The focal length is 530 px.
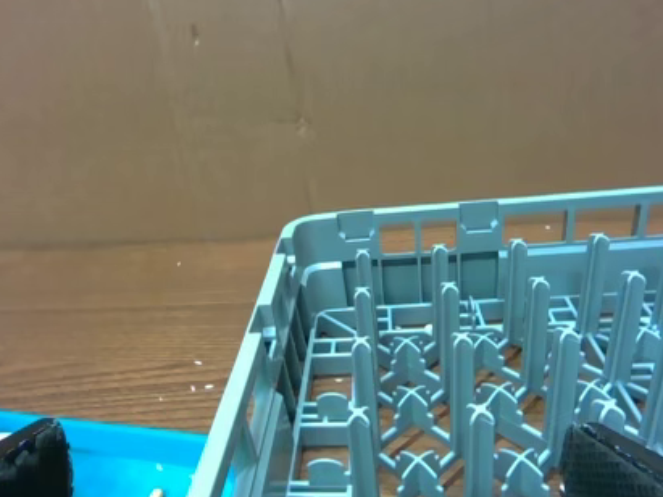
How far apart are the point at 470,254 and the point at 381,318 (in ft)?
0.293

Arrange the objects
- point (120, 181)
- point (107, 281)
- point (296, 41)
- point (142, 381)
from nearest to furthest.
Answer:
1. point (142, 381)
2. point (296, 41)
3. point (107, 281)
4. point (120, 181)

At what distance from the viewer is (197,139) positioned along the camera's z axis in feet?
2.028

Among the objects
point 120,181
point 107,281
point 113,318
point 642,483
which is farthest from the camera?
point 120,181

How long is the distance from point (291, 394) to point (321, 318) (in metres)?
0.116

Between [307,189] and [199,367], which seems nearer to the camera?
[199,367]

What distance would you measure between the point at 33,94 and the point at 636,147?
691 mm

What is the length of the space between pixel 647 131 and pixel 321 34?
353 mm

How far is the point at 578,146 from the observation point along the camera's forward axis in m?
0.564

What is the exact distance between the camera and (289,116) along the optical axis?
592 millimetres

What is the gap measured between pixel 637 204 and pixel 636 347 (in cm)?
11.3

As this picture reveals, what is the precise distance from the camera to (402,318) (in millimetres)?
440

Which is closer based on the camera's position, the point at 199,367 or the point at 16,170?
the point at 199,367

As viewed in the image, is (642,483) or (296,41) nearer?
(642,483)

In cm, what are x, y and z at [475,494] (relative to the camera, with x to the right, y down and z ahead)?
(6.5, 11.2, 23.8)

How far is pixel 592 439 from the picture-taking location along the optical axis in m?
0.087

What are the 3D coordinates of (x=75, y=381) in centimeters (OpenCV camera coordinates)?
(-21.4, 11.1, 42.7)

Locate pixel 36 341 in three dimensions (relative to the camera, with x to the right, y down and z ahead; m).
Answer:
(-0.286, 0.090, 0.494)

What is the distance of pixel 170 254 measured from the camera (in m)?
0.643

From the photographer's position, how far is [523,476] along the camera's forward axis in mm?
268

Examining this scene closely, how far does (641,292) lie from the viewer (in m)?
0.305

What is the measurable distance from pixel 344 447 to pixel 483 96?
395 mm

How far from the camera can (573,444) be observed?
0.304 feet
